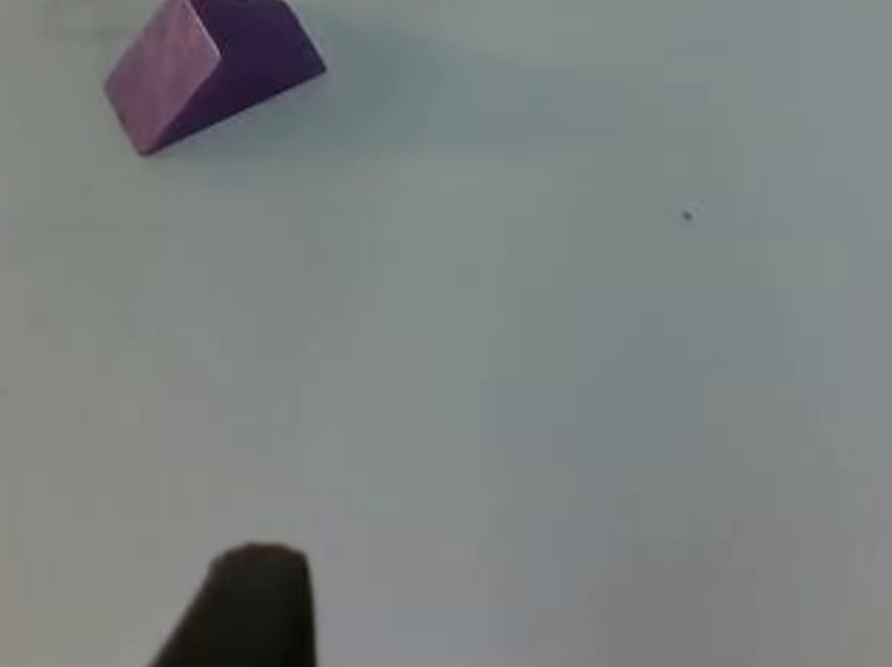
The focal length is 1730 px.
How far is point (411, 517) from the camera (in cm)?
43.1
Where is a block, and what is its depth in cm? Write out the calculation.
Position in the image: (209, 66)
Opposite edges: (110, 96), (294, 11)
Span in the image = sqrt((294 - 110)^2 + (96 - 11)^2) = 203 px
Actual span ≈ 5.8 cm
Distance = focal length * actual span / span in the image = 1730 * 5.8 / 203 = 49.4 cm
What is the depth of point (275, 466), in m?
0.440
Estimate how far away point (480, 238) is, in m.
0.470
